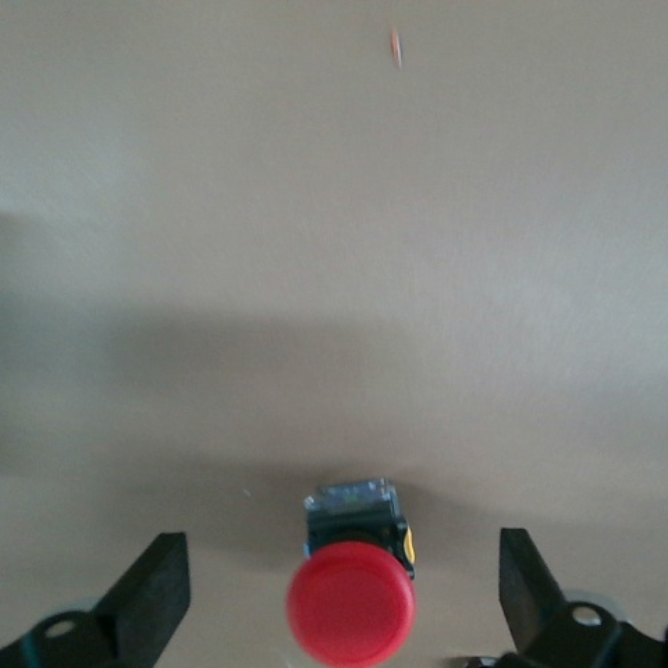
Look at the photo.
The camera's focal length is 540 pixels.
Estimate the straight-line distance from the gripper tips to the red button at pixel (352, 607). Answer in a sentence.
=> I'd put it at 1.8 cm.
